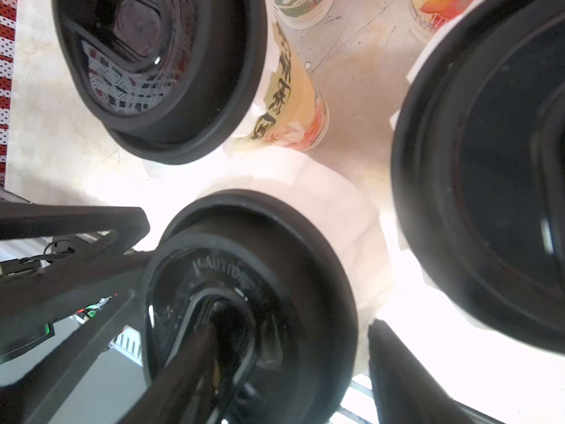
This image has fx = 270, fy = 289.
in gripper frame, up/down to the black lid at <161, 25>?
up by 0.095 m
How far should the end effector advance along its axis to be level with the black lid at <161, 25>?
approx. 0.039 m
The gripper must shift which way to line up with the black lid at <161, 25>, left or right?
left
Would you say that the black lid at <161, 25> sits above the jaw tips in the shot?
yes
